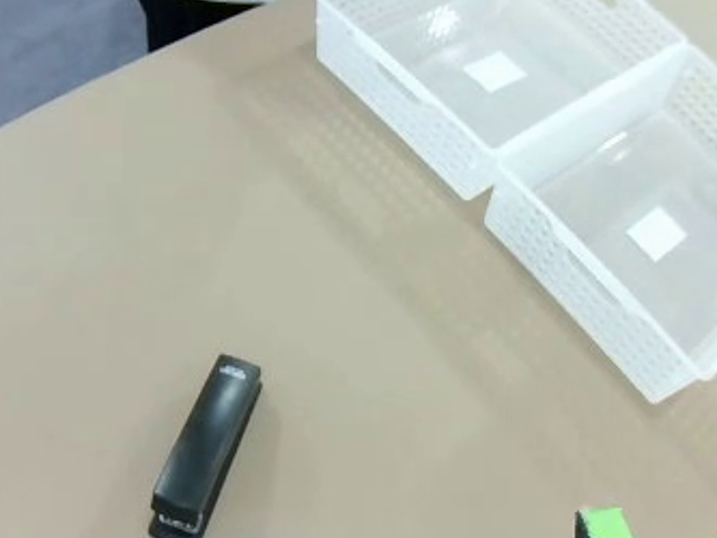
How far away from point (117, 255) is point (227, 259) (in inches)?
3.14

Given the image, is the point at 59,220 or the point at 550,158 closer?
the point at 59,220

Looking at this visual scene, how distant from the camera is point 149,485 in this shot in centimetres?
46.2

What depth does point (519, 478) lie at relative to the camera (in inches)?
19.89

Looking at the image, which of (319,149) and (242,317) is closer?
(242,317)

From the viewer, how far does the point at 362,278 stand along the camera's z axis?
1.860ft

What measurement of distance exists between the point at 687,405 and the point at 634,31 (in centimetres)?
37.0

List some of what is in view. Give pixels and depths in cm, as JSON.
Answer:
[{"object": "stapler", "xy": [209, 450], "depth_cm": 43.2}, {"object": "larger basket", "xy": [599, 321], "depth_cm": 55.1}]

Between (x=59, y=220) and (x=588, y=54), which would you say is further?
(x=588, y=54)

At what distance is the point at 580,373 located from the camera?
21.89 inches

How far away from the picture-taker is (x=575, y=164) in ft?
2.173

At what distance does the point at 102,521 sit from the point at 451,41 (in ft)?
1.715

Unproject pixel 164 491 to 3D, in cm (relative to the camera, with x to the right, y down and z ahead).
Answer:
(-10.6, 12.2, 40.8)

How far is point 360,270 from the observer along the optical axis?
0.571 metres

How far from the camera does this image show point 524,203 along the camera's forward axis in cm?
54.6

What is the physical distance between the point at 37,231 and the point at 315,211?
209 millimetres

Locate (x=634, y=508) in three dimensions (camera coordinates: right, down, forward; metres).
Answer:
(0.196, 0.163, 0.507)

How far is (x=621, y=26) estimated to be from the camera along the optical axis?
724 millimetres
